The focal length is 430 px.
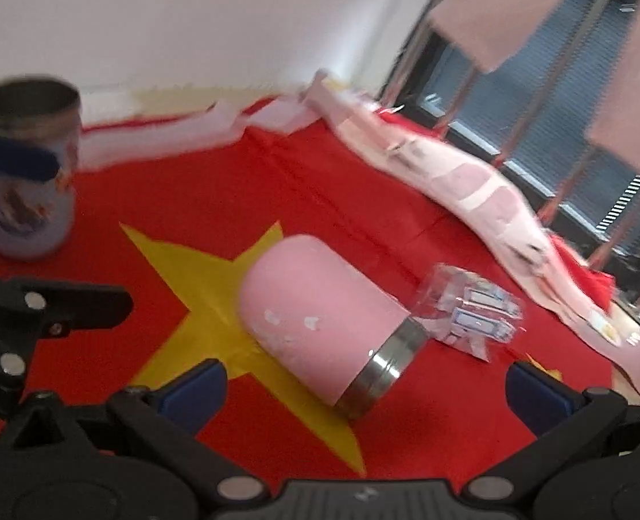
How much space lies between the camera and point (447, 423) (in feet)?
1.010

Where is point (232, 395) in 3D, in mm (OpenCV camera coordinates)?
(-58, 86, 260)

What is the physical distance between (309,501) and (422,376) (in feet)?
1.003

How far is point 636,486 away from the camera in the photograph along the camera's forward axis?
0.044 m

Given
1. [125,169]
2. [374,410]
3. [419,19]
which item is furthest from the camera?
[419,19]

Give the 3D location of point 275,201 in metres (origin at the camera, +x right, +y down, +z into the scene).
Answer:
(-0.048, -0.062, 0.453)

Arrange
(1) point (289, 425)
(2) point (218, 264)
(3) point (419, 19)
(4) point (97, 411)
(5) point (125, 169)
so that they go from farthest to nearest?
(3) point (419, 19)
(5) point (125, 169)
(2) point (218, 264)
(1) point (289, 425)
(4) point (97, 411)

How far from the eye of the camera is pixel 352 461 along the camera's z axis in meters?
0.254

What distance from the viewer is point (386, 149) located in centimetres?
62.3

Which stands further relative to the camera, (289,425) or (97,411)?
(289,425)

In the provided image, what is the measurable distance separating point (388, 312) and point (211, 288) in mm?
142

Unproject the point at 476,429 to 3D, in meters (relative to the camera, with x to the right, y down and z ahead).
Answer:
(0.125, 0.140, 0.313)

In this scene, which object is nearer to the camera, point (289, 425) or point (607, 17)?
point (289, 425)

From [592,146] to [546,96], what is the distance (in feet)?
0.405

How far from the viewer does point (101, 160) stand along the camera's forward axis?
0.385 m

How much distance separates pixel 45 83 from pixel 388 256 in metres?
0.367

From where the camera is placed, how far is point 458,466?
27.9cm

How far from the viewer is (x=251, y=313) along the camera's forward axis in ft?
0.881

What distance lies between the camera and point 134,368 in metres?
0.244

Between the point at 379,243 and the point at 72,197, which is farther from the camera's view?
the point at 379,243

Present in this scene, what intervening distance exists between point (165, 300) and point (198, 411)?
0.653 ft

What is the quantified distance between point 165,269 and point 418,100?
2.409 ft

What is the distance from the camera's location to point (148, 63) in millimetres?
528
